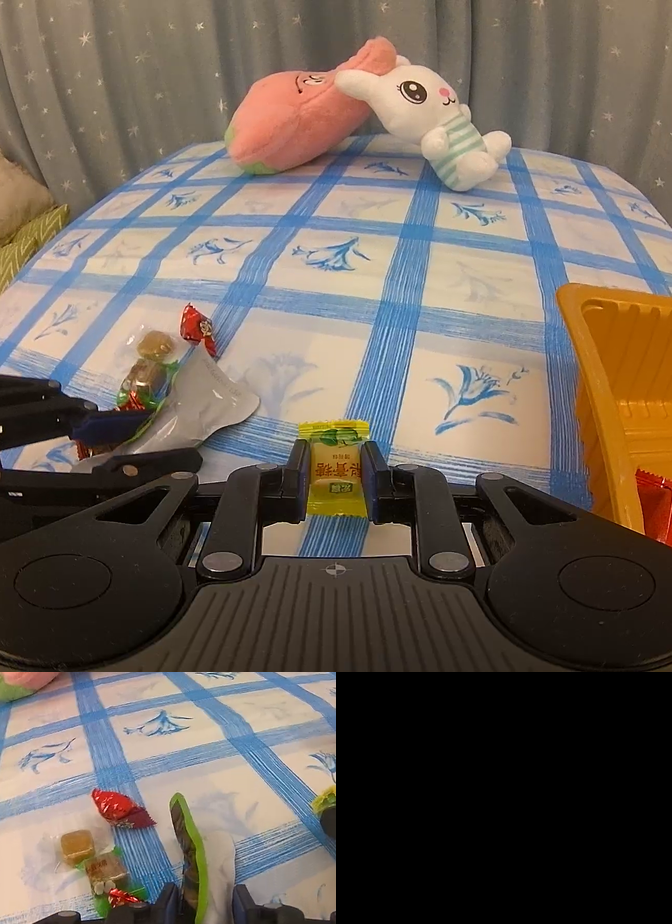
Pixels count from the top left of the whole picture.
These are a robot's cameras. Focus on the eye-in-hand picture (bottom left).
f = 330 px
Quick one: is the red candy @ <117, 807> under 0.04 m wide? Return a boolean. True
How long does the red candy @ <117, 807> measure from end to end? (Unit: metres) Around 0.043 m.
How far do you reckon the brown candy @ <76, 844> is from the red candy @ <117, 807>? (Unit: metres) Around 0.034 m.
